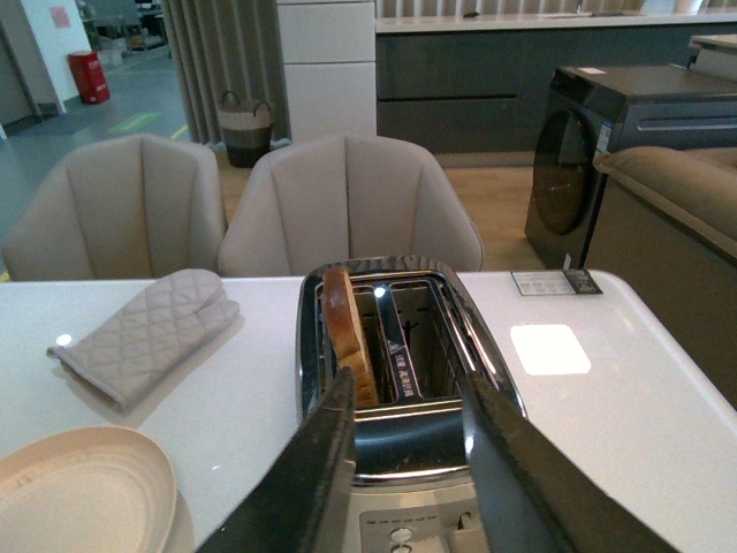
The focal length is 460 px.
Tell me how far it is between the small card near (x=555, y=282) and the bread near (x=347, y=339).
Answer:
55.5 cm
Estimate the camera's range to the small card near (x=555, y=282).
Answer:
76.6 cm
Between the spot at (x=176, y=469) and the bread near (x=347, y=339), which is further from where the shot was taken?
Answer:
the spot at (x=176, y=469)
